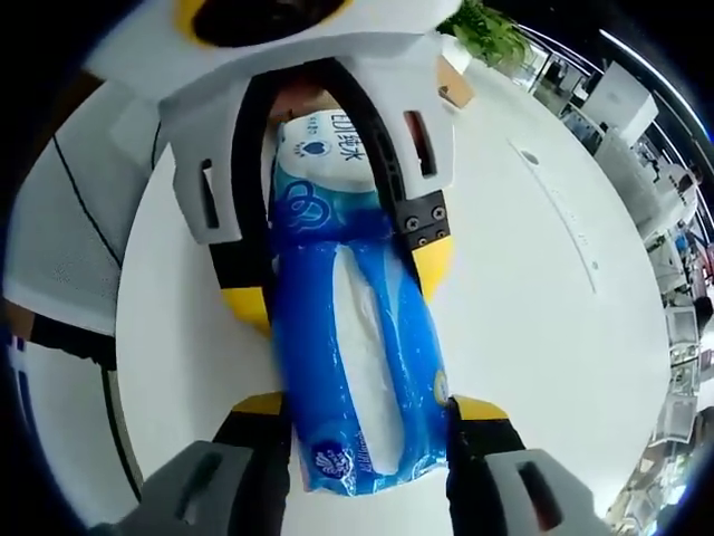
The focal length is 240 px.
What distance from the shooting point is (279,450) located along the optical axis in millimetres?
62

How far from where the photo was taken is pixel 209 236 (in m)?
0.08

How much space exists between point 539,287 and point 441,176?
190 millimetres

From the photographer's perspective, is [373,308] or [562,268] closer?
[373,308]

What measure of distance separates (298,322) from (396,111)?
0.298ft

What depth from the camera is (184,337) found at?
14.0cm

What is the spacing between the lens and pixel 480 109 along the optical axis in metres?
0.33

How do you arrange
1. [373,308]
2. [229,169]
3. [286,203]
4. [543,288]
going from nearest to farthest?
[229,169] < [373,308] < [286,203] < [543,288]

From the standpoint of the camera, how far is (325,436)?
8.2 cm

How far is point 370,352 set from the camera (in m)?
0.10

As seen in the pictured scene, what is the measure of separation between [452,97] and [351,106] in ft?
1.03

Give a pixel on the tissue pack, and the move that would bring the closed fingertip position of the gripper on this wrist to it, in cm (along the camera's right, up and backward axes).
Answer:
(357,335), offset (-1.6, 3.5, 3.1)

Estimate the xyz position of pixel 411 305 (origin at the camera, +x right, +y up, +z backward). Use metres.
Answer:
(0.020, -0.008, -0.107)

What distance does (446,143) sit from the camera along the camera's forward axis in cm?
7.2

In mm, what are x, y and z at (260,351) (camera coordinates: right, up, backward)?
(-75, -44, -147)

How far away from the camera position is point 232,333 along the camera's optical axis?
148 mm

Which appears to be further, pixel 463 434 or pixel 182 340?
pixel 182 340

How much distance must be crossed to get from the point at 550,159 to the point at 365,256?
487mm

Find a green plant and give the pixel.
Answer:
[490, 28]
